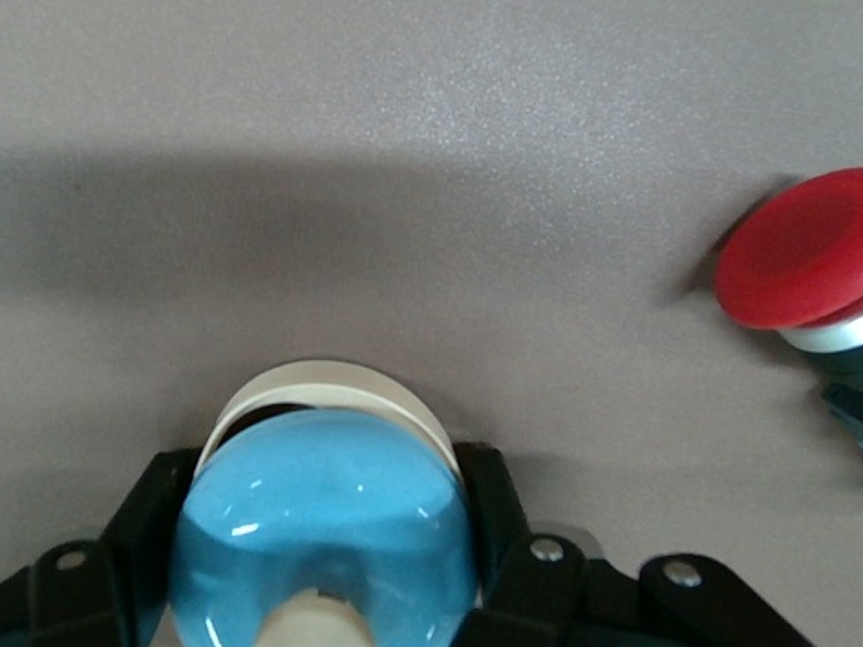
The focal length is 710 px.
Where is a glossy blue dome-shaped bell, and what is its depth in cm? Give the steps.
Position in the image: (330, 503)
Edge pixels: (176, 534), (468, 534)
Size in pixels = 468 − 176 = 292 px
Actual size ≈ 5.1 cm
Distance = focal length × actual size / size in pixels = 710 × 5.1 / 292 = 12.4 cm
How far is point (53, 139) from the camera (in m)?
0.145
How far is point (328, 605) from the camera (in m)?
0.108
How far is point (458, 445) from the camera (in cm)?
15.1
